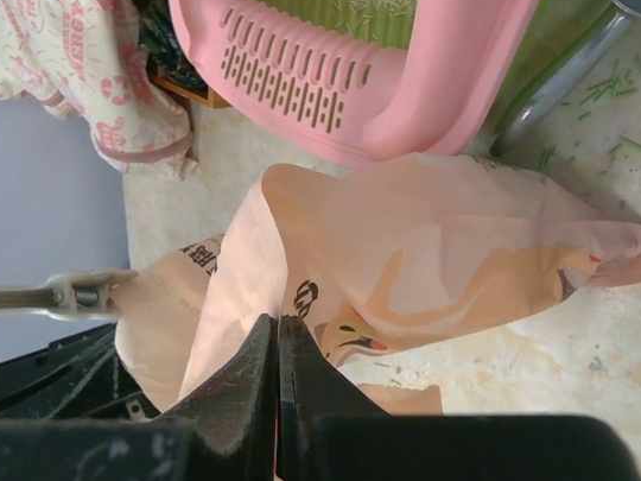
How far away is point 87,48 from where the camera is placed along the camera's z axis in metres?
0.450

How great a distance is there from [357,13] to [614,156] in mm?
203

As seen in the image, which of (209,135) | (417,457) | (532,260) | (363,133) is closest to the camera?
(417,457)

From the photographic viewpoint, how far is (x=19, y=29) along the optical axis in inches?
20.37

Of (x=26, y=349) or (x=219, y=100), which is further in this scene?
(x=26, y=349)

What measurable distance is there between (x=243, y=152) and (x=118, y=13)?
173 mm

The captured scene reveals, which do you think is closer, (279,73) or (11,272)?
(279,73)

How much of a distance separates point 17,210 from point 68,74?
32.4cm

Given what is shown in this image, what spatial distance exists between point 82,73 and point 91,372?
0.948ft

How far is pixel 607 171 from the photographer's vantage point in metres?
0.308

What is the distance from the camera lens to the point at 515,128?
290 mm

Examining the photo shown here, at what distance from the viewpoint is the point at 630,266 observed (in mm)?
302

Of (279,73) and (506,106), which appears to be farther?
(279,73)

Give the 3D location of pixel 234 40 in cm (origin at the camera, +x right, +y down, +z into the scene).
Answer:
(-6.2, -14.2, 36.6)

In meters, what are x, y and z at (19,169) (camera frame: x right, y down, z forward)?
(-0.417, -0.099, 0.691)

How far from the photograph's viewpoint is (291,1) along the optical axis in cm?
42.9

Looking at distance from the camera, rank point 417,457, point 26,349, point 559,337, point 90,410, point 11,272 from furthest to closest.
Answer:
point 26,349
point 11,272
point 559,337
point 90,410
point 417,457

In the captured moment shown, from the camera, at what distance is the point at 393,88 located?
0.928ft

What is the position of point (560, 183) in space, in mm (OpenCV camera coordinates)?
(150, -36, 328)

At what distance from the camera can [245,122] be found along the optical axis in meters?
0.523

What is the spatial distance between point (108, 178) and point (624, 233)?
716 millimetres

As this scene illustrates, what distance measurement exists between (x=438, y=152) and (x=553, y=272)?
0.302 feet

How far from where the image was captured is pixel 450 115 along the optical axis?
0.268m
